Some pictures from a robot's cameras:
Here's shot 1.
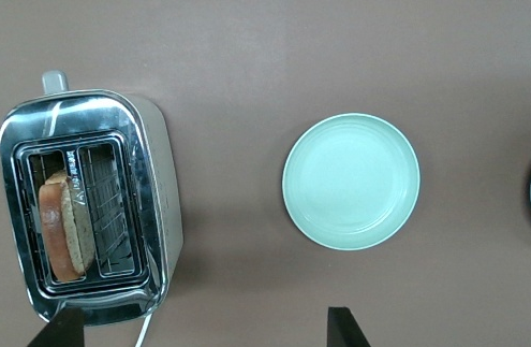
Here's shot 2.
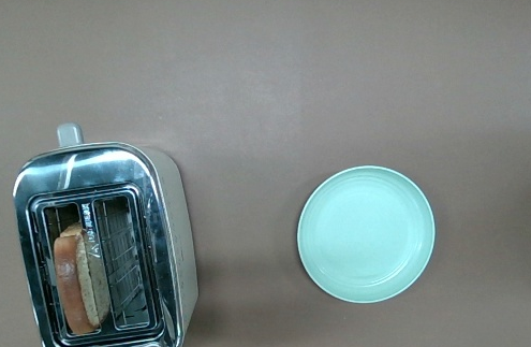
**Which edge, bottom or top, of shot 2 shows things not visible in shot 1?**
Top.

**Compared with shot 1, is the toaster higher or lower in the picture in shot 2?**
Lower.

